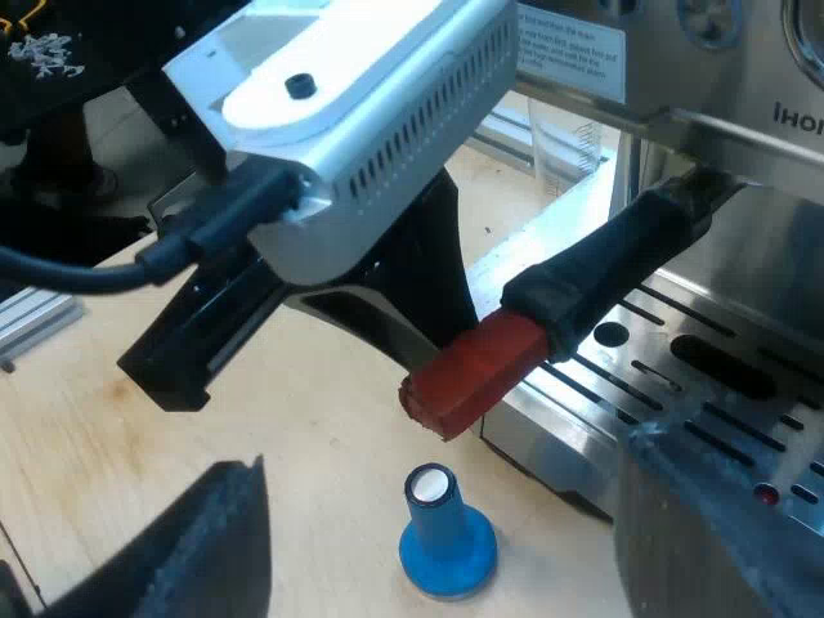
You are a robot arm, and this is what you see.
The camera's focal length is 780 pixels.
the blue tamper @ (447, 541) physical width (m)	0.05
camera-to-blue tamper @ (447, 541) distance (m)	0.38
